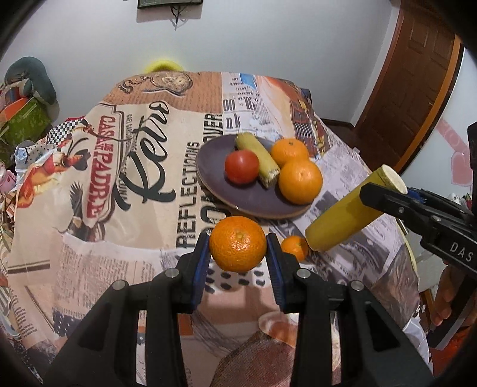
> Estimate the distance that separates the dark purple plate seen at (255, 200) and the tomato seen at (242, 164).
roughly 5.3 cm
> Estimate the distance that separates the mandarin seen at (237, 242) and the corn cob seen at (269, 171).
roughly 17.4 cm
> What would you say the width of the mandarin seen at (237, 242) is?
Somewhere near 3.5 cm.
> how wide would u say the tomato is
Probably around 4.6 cm.
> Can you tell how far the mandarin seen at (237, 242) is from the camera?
Somewhere near 10.2 cm.
